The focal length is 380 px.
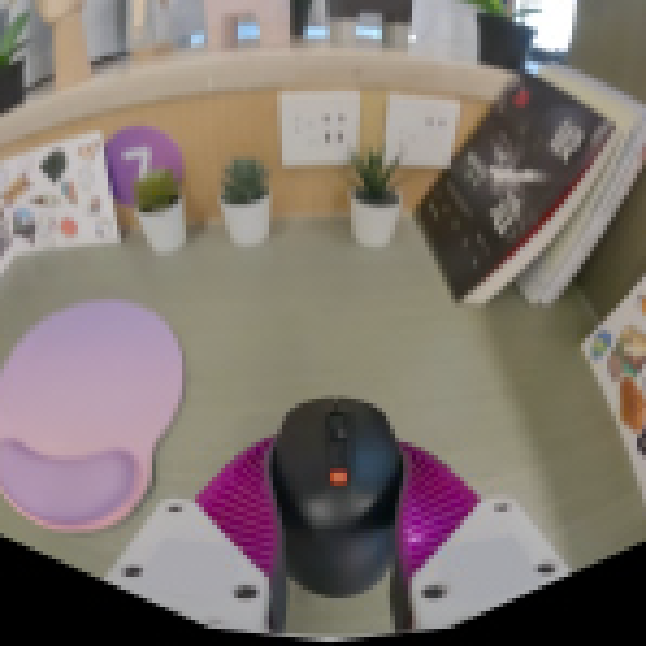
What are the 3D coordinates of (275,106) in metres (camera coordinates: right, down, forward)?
(-0.054, -0.238, 0.369)

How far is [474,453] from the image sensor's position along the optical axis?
0.889 feet

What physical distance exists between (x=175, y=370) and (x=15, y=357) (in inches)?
8.21

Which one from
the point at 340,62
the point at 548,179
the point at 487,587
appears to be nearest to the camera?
the point at 487,587

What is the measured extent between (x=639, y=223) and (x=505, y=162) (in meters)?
0.165

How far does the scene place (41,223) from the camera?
16.41 inches

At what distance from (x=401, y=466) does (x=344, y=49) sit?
429 mm

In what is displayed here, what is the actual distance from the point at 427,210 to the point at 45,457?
50.0 centimetres

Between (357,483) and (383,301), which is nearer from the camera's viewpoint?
(357,483)

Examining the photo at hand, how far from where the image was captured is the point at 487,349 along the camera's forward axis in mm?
340

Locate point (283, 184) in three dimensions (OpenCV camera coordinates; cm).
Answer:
(-4.9, -17.1, 44.6)

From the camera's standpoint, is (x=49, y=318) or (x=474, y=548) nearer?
(x=474, y=548)

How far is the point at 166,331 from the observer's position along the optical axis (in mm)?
343

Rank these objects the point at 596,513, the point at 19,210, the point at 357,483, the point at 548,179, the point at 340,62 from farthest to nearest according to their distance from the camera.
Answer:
the point at 19,210 → the point at 340,62 → the point at 548,179 → the point at 596,513 → the point at 357,483

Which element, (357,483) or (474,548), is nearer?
(474,548)

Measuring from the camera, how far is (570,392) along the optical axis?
0.991 ft

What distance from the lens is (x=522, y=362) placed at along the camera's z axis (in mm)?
329

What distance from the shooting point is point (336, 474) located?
114 millimetres

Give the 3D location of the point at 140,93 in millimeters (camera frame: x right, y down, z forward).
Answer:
(-208, -254, 332)

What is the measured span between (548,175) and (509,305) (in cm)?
14.8

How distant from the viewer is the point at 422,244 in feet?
1.465

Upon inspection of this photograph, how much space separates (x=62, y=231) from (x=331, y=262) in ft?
1.254

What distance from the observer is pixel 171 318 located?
36.2cm
